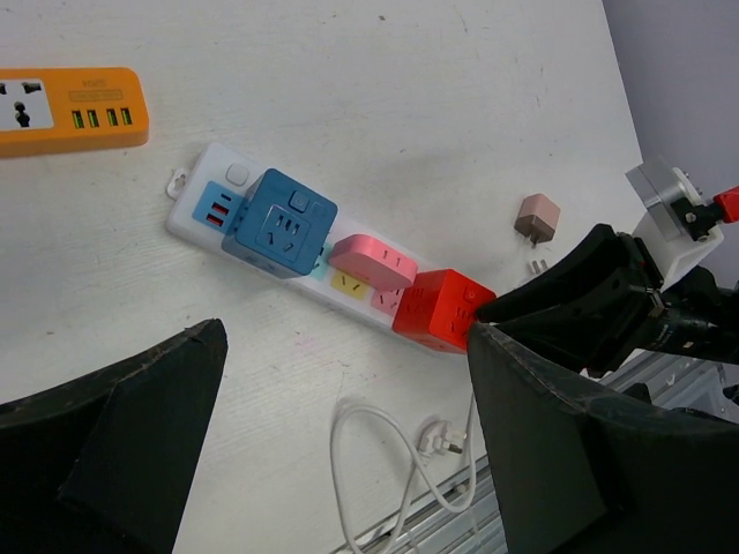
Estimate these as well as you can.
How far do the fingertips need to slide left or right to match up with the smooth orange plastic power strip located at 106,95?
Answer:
left 180 millimeters
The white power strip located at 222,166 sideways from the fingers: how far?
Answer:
left 106 millimeters
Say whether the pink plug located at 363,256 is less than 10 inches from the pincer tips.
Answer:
yes
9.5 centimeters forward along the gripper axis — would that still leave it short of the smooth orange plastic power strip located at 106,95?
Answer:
yes
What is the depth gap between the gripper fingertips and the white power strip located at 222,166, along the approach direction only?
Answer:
about 216 millimeters
